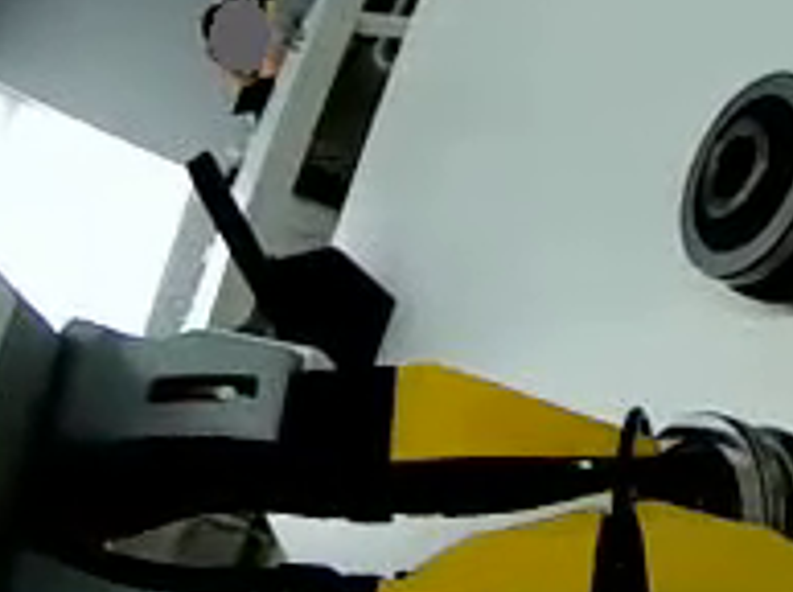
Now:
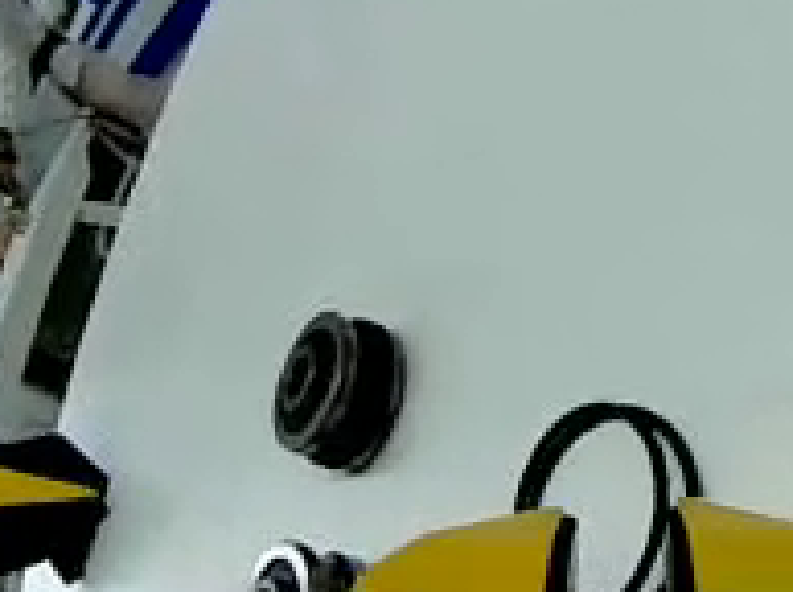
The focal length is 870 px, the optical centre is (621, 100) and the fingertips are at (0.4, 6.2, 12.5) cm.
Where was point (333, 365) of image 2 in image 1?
out of view
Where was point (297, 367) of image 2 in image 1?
[732, 155]
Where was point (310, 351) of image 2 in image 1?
[755, 130]
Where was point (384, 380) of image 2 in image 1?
out of view
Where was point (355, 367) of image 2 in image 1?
out of view
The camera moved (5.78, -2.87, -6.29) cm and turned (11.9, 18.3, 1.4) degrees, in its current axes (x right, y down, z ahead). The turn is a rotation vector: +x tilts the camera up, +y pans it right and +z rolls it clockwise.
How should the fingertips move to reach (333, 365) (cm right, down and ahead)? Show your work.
Same point in image 1: out of view, so can't triangulate
Depth ≈ 21.1 cm
Right of the camera ≈ -7.5 cm
Down from the camera ≈ 6.9 cm
From the fingertips = (right, down, depth) - fingertips = (-7.5, 6.9, 21.1) - (0.4, 6.2, 12.5) = (-7.9, 0.7, 8.6) cm
Between the fingers? no
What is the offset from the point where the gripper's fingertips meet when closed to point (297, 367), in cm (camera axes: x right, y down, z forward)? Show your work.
Same point in image 1: (732, 155)
Lens distortion: too large to triangulate
Depth ≈ 22.1 cm
Right of the camera ≈ -8.9 cm
Down from the camera ≈ 7.4 cm
From the fingertips = (right, down, depth) - fingertips = (-8.9, 7.4, 22.1) - (0.4, 6.2, 12.5) = (-9.3, 1.2, 9.6) cm
Between the fingers? no
